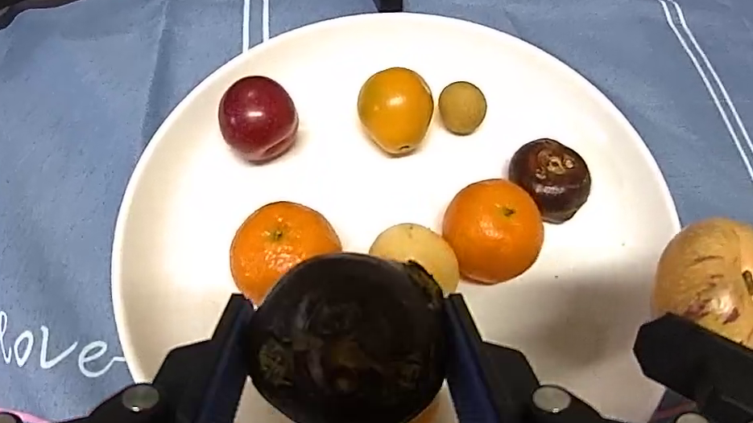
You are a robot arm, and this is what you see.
### will need to grip the red fruit near (256, 112), how wide is it
In millimeters, please. Number only.
36

### Range to the red fruit near (256, 112), in millimeters? Number only.
219

### Out of the dark brown round fruit near (547, 170) and the yellow fruit near (404, 243), which is closer in?
yellow fruit

